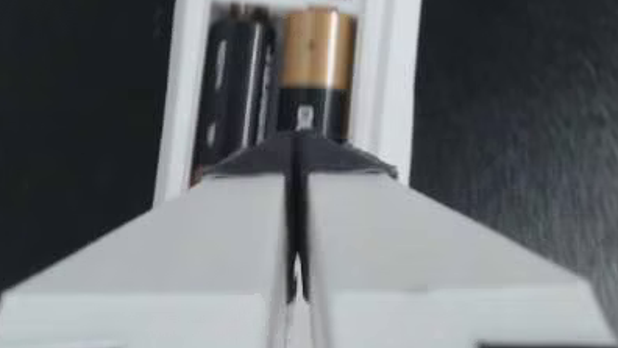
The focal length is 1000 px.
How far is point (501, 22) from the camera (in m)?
0.230
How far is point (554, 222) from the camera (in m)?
0.223
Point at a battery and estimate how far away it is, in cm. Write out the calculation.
Position in the image: (241, 36)
Edge pixels: (202, 91), (265, 99)
Apparent size = √((265 − 202)² + (99 − 91)²) = 64 px
Real size ≈ 1.4 cm
Distance = focal length × real size ÷ apparent size = 1000 × 1.4 ÷ 64 = 21.9 cm
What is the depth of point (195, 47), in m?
0.213
